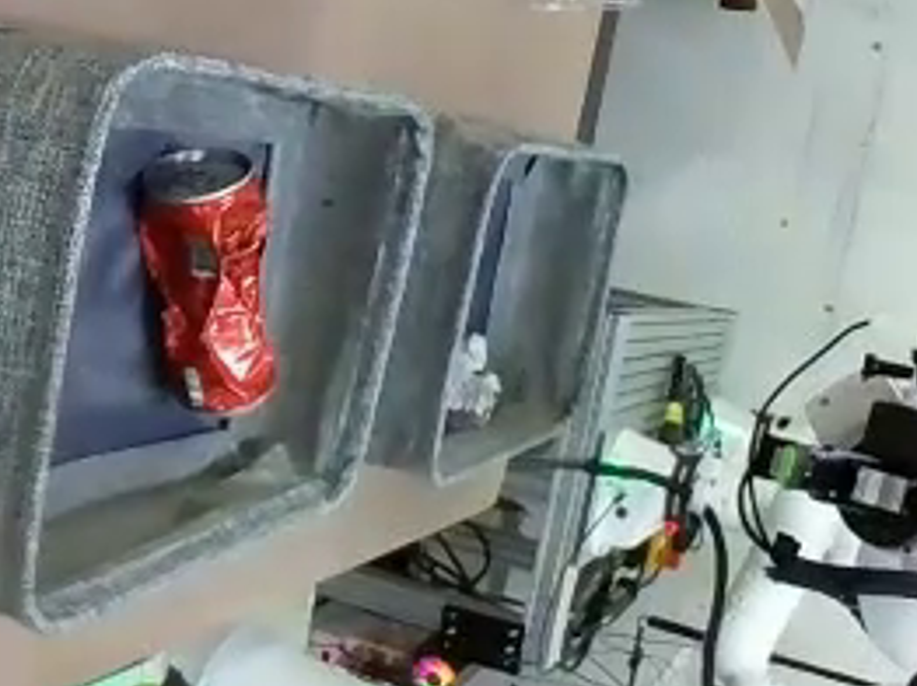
<question>How long is the red can near <201, 197>? Roughly is fine. Reply in plain English.</question>
<answer>close to 12cm</answer>
<question>Does the red can near <201, 197> surpass 10cm in width? (yes/no)</question>
<answer>no</answer>
<question>Checking: how far is the red can near <201, 197> from my camera right now? Roughly is fine. Reply in plain English.</question>
<answer>I'd say 54cm.</answer>
